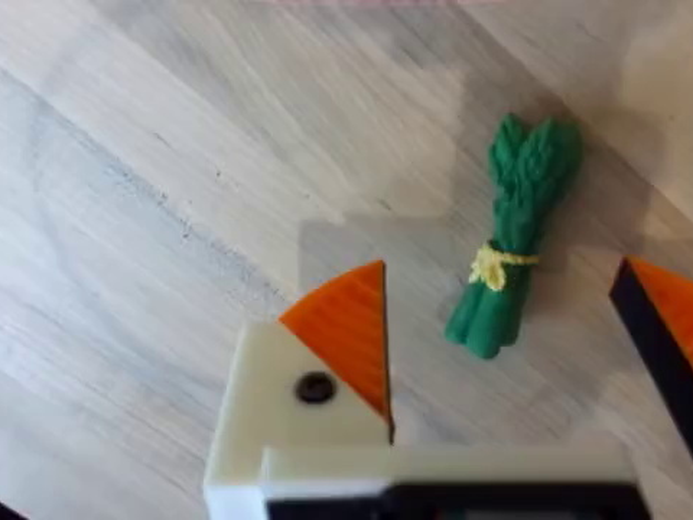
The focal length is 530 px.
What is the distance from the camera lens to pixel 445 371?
245 mm

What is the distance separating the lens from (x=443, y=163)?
0.717 feet

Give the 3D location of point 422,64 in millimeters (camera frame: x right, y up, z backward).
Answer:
(31, 78, -210)

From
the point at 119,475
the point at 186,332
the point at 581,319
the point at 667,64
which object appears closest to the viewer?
the point at 667,64

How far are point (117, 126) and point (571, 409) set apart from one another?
242mm

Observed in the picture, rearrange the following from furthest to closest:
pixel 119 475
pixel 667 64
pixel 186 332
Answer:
pixel 119 475 → pixel 186 332 → pixel 667 64

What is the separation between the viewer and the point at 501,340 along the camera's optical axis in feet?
0.70

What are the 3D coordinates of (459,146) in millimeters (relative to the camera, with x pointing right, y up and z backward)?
(47, 47, -216)

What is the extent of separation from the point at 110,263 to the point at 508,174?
0.608ft

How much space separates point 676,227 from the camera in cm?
21.2

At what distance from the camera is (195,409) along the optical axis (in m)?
0.27

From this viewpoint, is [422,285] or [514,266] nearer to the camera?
[514,266]

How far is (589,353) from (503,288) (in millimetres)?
61

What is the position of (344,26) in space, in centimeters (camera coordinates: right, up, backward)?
(-0.1, 9.3, -21.0)

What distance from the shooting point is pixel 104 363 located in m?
0.27

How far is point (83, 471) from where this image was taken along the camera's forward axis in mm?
294

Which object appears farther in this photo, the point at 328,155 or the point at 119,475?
the point at 119,475

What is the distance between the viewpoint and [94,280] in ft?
0.85

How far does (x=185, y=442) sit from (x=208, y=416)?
0.02 m

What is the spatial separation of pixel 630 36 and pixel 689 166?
0.06m

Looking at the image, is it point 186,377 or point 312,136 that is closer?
point 312,136

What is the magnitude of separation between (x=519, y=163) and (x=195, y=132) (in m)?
0.14

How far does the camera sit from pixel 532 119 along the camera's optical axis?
20.9cm
